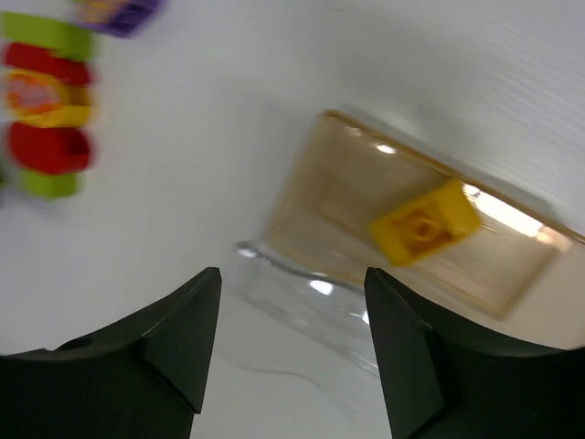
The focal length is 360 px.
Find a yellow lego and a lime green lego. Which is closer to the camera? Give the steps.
Yellow lego: at (440, 219), depth ≈ 20.9 cm
Lime green lego: at (69, 41), depth ≈ 25.7 cm
Depths: 20.9 < 25.7
Closer: yellow lego
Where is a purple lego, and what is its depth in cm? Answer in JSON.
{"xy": [119, 18], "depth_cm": 24.3}
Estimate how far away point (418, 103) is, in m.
0.22
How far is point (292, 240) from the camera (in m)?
0.27
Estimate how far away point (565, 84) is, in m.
0.19
